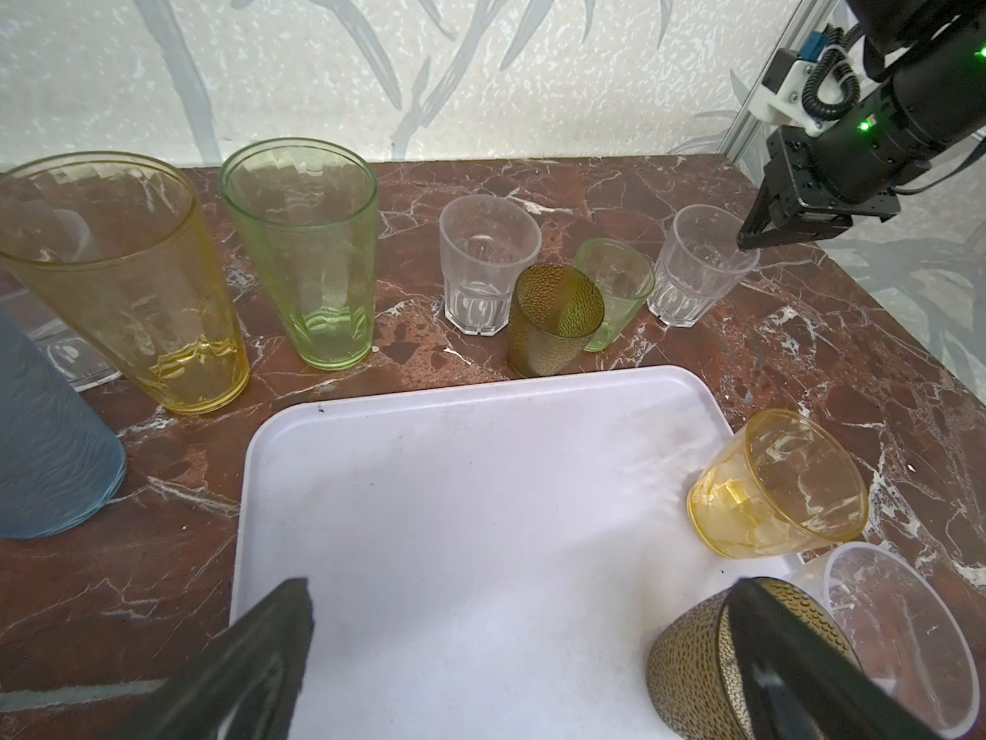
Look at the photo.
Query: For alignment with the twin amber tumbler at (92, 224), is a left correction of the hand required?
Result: yep
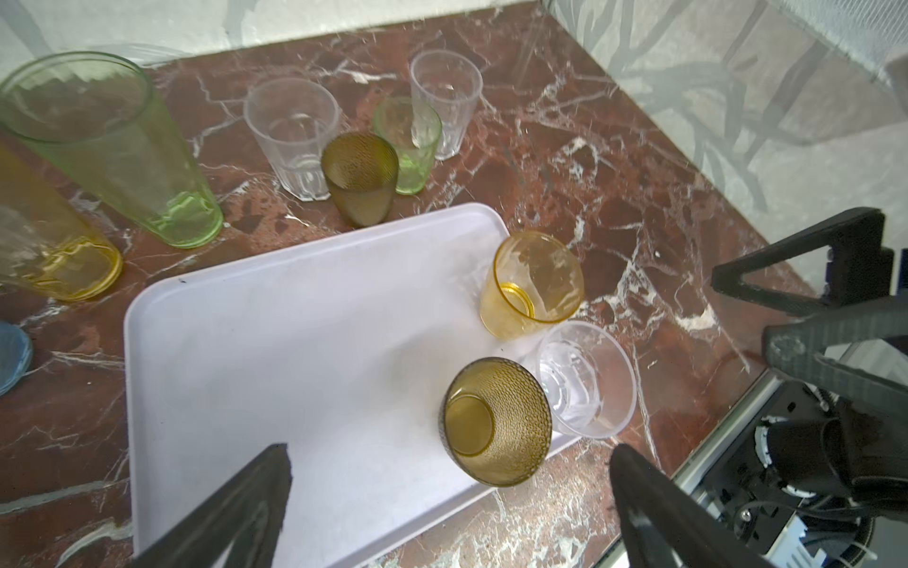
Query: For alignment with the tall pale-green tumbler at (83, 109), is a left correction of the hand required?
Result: yep
